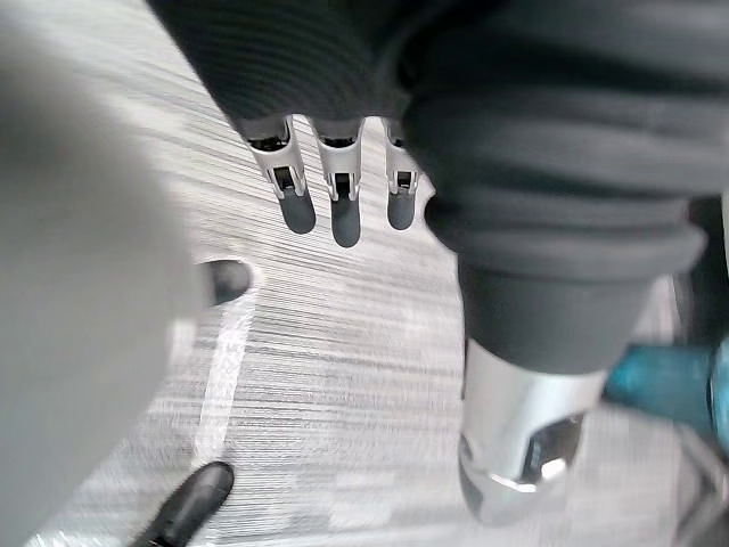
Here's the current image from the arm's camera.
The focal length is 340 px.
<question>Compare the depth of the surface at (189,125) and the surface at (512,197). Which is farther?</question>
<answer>surface at (189,125)</answer>
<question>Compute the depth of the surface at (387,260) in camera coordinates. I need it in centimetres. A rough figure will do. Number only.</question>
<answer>63</answer>
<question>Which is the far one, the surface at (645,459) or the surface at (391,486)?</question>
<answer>surface at (645,459)</answer>
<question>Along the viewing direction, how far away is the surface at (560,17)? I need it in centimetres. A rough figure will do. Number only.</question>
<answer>4</answer>
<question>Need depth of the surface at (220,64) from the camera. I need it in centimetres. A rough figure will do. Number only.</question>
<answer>7</answer>
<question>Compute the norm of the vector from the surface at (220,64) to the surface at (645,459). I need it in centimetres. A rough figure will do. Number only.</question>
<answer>115</answer>
